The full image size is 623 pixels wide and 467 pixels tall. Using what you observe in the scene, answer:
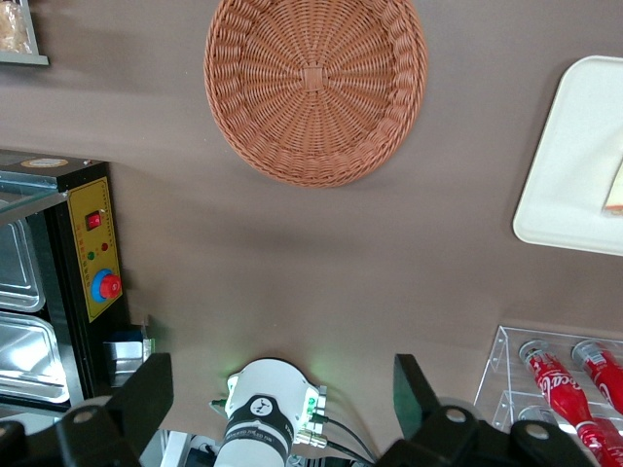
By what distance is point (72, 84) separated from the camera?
588 millimetres

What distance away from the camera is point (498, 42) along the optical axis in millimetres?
494

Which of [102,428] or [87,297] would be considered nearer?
[102,428]

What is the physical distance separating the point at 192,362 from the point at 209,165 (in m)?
0.422

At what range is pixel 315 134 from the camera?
22.25 inches

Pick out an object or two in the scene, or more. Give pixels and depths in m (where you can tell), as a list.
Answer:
- tray (569, 165): 0.540 m
- basket (313, 84): 0.539 m
- sandwich (616, 190)

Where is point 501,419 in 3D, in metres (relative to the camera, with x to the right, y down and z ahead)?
(0.360, 0.348, 0.719)

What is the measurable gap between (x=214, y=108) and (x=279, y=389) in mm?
488

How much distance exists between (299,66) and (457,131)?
24.4cm

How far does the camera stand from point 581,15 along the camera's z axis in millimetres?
472

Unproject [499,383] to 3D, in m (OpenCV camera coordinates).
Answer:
(0.347, 0.272, 0.702)

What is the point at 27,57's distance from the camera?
0.553m

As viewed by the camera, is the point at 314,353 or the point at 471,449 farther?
the point at 314,353

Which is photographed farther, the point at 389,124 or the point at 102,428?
the point at 389,124

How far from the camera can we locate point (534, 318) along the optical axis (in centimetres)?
64.5

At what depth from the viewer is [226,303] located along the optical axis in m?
0.714

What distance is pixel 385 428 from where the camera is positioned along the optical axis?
2.582 feet

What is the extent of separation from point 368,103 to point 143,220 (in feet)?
1.416
